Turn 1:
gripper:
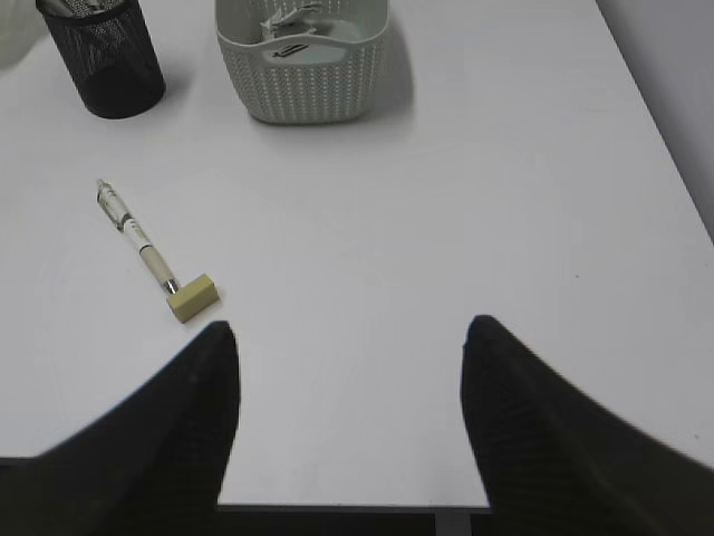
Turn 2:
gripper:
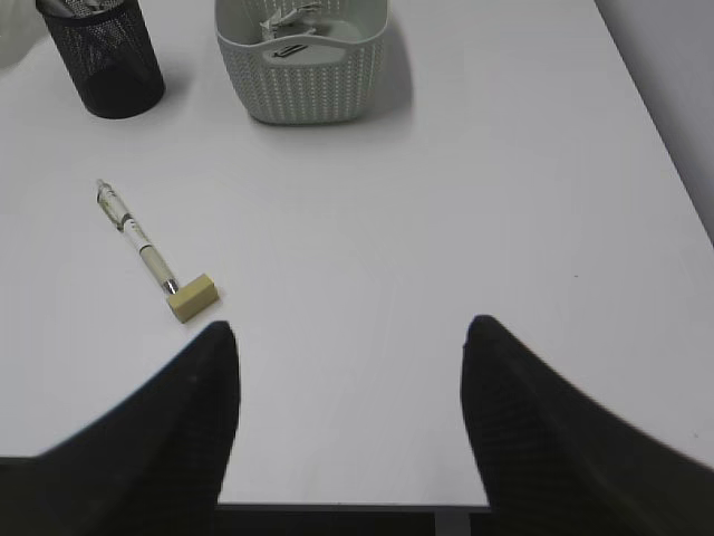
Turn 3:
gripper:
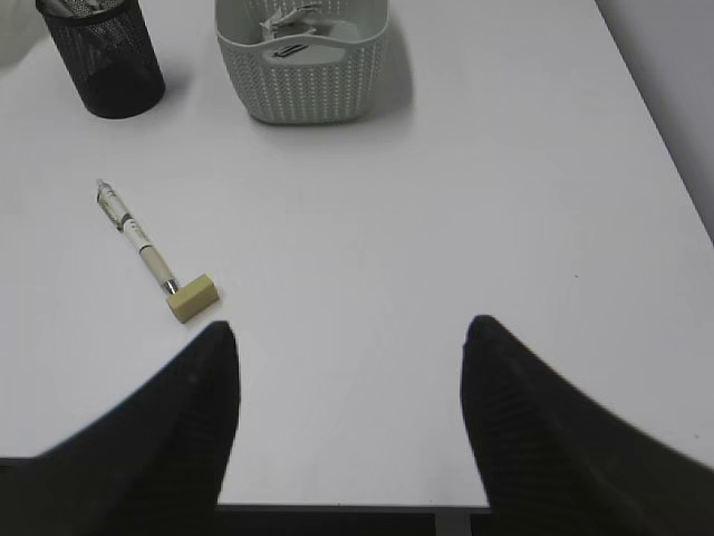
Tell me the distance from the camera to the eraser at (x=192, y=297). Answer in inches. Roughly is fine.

~15 inches

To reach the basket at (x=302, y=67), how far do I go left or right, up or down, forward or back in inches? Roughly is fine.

1 inch to the left; 1 inch up; 14 inches forward

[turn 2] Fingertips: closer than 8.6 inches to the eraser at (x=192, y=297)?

nope

